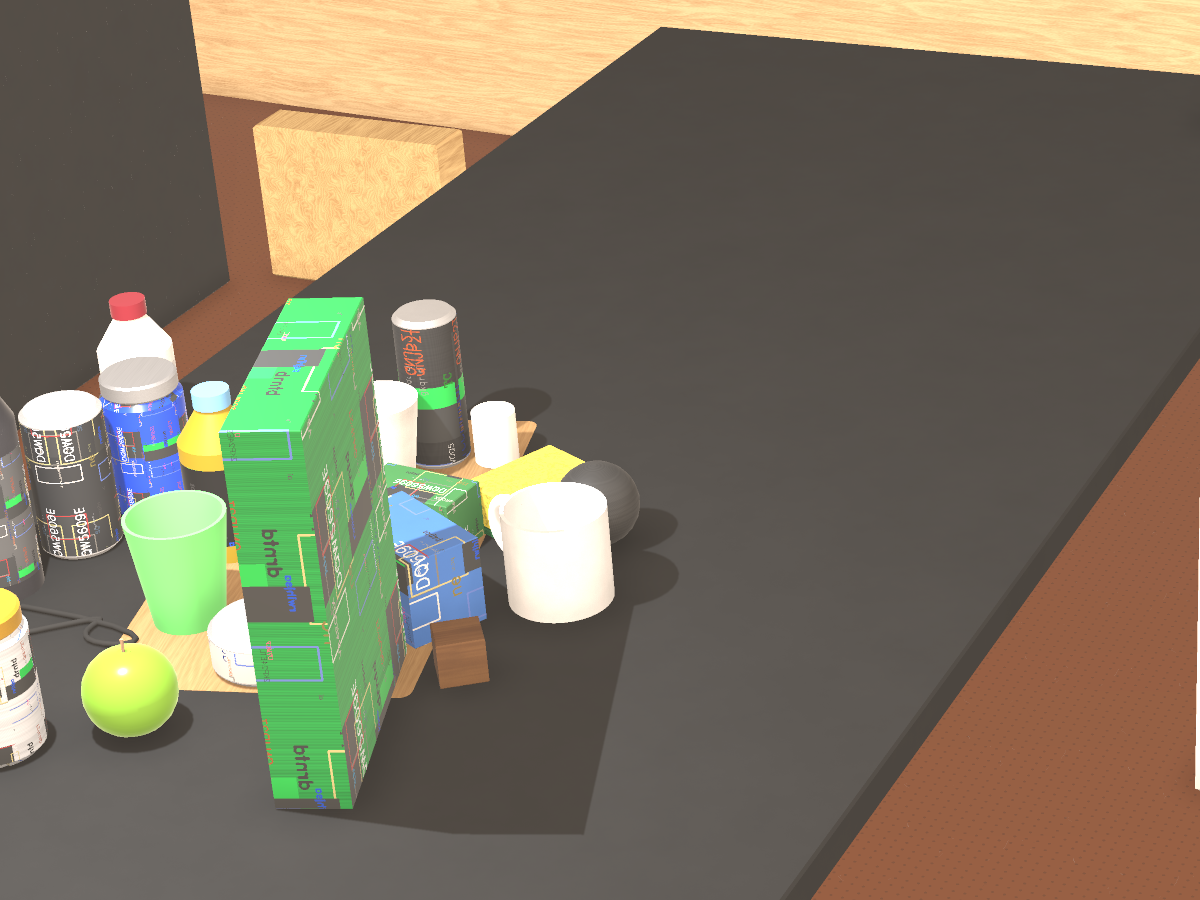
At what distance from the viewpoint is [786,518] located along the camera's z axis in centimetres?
231.7

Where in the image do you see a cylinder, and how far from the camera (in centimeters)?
[494, 433], 241.8 centimeters

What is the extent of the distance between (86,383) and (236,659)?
2507 millimetres

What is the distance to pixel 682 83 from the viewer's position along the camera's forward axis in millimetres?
3231

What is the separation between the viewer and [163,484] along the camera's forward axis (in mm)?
2375

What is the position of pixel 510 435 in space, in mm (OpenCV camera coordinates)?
(-74, -12, 2426)

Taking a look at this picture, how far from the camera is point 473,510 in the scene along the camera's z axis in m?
2.310

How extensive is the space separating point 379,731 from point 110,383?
1.435 feet

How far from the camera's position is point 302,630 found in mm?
1934

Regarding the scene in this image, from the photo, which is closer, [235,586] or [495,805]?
[495,805]

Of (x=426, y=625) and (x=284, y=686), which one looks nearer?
(x=284, y=686)

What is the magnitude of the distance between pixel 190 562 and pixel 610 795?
0.401 meters

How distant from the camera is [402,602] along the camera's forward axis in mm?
2171

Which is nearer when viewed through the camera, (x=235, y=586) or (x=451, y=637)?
(x=451, y=637)

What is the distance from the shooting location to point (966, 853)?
327.2 cm

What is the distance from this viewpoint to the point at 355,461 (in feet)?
6.617

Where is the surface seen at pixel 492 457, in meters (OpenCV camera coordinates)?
(-0.089, 0.006, 2.428)

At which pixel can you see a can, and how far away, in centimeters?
[433, 380], 240.0 centimeters

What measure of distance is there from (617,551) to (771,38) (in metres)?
1.199
